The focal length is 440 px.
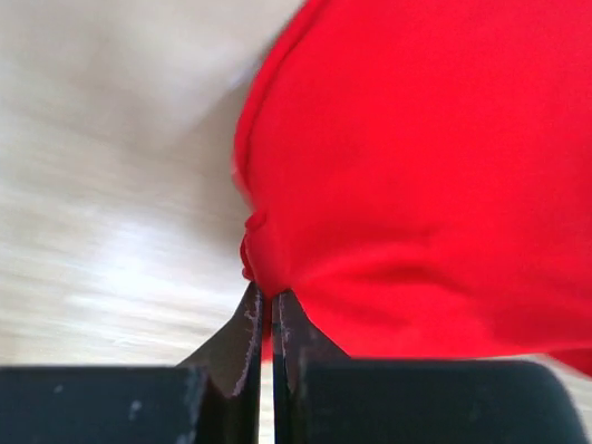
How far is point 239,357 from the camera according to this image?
0.083m

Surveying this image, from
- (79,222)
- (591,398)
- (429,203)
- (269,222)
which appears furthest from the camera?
(591,398)

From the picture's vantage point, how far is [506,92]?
27.2 cm

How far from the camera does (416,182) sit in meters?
0.276

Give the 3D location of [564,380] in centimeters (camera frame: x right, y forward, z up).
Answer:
(26.5, 43.0, -15.7)

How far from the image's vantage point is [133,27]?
21.0 cm

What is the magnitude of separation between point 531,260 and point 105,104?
0.290 m

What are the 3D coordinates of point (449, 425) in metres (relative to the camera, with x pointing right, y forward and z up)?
(0.011, 0.031, -0.015)

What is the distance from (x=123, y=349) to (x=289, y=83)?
181 mm

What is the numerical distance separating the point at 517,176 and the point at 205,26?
215mm

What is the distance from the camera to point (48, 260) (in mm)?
224

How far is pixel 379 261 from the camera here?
0.904ft

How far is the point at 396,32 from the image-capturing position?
24.7cm

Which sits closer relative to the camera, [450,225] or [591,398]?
[450,225]

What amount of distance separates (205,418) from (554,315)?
0.347 metres

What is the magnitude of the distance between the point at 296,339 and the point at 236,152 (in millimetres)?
165

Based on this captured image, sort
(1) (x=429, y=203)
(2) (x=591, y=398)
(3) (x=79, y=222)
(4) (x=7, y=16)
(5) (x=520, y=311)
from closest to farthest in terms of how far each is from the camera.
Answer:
(4) (x=7, y=16) < (3) (x=79, y=222) < (1) (x=429, y=203) < (5) (x=520, y=311) < (2) (x=591, y=398)

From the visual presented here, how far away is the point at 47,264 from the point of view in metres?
0.225

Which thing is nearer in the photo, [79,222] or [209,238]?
[79,222]

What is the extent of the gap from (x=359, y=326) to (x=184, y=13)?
0.678 feet

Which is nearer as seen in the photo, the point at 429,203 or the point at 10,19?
the point at 10,19

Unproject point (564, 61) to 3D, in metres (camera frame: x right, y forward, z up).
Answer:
(0.162, 0.271, 0.096)

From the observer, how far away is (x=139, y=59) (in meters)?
0.215
